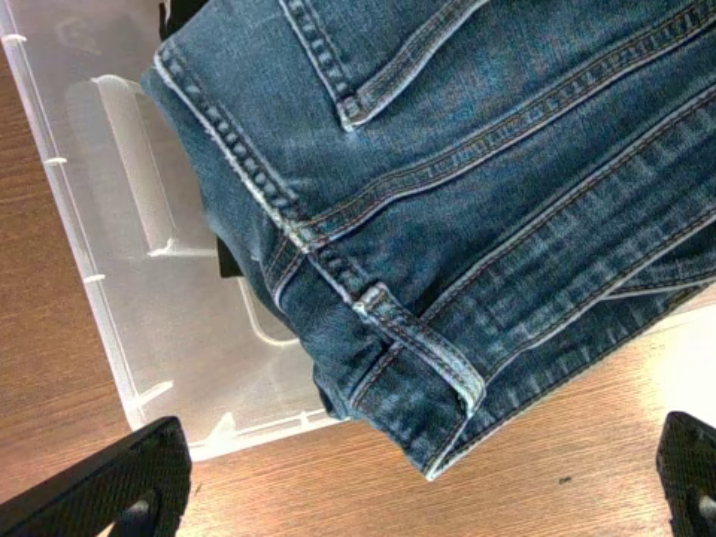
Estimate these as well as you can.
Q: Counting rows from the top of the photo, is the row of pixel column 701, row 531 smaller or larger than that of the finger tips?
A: larger
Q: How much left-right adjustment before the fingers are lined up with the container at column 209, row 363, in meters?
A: left: 0.119m
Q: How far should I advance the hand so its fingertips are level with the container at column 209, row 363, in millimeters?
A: 143mm
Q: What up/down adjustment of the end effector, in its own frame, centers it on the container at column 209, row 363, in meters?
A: down: 0.090m
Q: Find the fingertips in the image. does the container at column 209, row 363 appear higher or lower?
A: higher
